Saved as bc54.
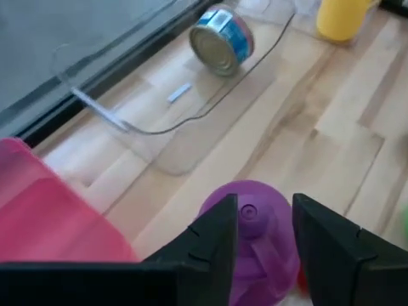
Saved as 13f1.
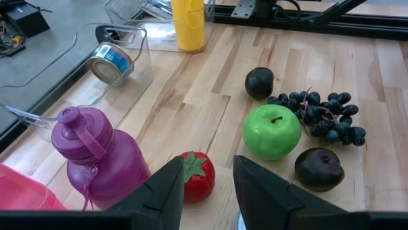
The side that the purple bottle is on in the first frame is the right.
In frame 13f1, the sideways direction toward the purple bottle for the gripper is left.
